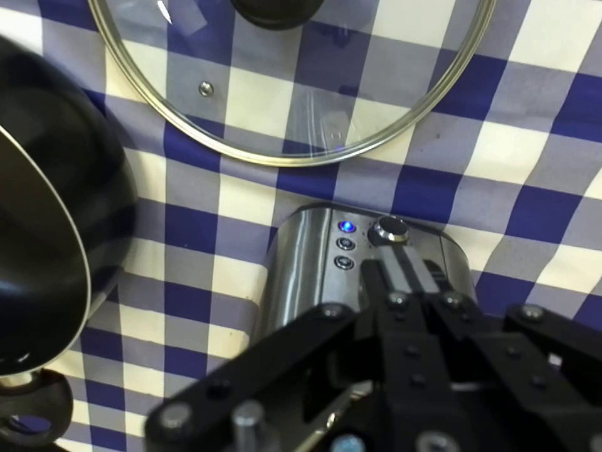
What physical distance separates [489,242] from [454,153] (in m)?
0.082

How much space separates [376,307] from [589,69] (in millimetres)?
254

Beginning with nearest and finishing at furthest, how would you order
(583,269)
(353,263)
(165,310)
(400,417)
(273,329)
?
(400,417)
(273,329)
(353,263)
(583,269)
(165,310)

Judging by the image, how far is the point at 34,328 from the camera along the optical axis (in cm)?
38.5

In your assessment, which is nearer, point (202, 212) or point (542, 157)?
point (542, 157)

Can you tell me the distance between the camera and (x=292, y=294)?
27.2 centimetres

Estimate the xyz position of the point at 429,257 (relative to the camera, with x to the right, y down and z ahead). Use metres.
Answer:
(0.087, 0.021, 0.310)

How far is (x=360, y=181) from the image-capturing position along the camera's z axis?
0.344m

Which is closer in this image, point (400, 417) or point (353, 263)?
point (400, 417)

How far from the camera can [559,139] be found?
309 mm

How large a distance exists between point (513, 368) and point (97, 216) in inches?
10.49

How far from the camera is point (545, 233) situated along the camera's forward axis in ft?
1.136

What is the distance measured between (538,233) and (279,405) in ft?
1.030

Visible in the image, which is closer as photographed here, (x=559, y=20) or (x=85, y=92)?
(x=559, y=20)

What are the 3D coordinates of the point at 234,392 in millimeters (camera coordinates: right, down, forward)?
(-13, 33, 91)

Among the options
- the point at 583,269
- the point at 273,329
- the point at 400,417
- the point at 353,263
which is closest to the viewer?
the point at 400,417

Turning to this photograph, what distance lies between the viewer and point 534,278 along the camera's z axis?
0.368 meters

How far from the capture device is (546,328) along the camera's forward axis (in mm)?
115

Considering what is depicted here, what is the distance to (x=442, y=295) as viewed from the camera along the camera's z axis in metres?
0.131

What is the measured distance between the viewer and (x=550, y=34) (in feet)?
0.908

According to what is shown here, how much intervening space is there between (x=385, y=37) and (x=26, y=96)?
0.221 metres

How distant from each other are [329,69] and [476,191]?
139 millimetres

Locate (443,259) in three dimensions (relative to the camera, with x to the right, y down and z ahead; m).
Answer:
(0.098, 0.023, 0.314)
